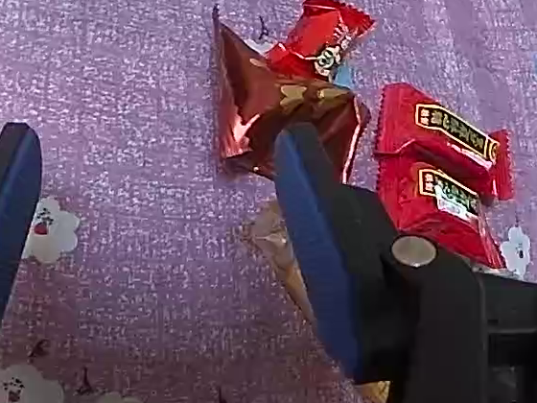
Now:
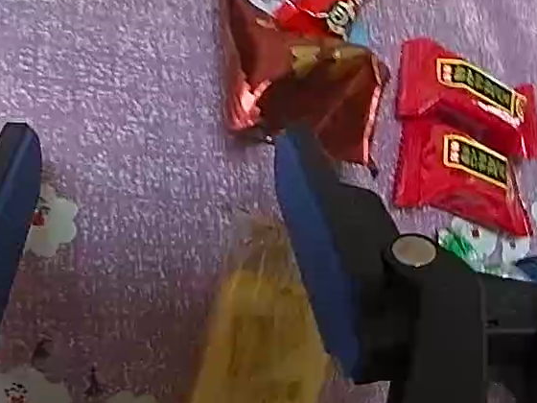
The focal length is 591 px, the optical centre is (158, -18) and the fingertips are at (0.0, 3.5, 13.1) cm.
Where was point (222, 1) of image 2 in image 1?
[219, 40]
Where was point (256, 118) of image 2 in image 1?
[246, 147]
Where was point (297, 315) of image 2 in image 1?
[277, 330]
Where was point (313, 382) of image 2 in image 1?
[290, 393]
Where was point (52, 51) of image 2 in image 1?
[62, 77]
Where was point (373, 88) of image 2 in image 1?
[354, 127]
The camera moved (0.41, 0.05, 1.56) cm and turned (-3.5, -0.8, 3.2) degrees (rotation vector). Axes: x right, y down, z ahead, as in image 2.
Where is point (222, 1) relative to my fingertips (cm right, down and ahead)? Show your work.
Match in image 1: (219, 40)
Lens distortion: small
Corrected for the turn = (219, 40) rotated by (3.5, 0.8, -3.2) degrees = (229, 0)
Disparity in x = 229 - 222 = 7 px, too small to triangulate
Estimated depth ~ 15.9 cm
Right of the camera = (x - centre x) * depth / focal length = (222 - 158) * 15.9 / 591 = 1.7 cm
Down from the camera = (y - centre y) * depth / focal length = (1 - (-18)) * 15.9 / 591 = 0.5 cm
Offset = (right, down, depth) - fingertips = (1.7, 0.5, 15.9) - (0.0, 3.5, 13.1) = (1.7, -3.0, 2.8) cm
Between the fingers? no
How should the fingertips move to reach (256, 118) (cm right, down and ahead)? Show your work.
Match in image 1: (246, 147)
Lens distortion: too large to triangulate
Estimated depth ~ 13.6 cm
Right of the camera = (x - centre x) * depth / focal length = (256 - 158) * 13.6 / 591 = 2.3 cm
Down from the camera = (y - centre y) * depth / focal length = (118 - (-18)) * 13.6 / 591 = 3.1 cm
Offset = (right, down, depth) - fingertips = (2.3, 3.1, 13.6) - (0.0, 3.5, 13.1) = (2.3, -0.4, 0.5) cm
Between the fingers? maybe
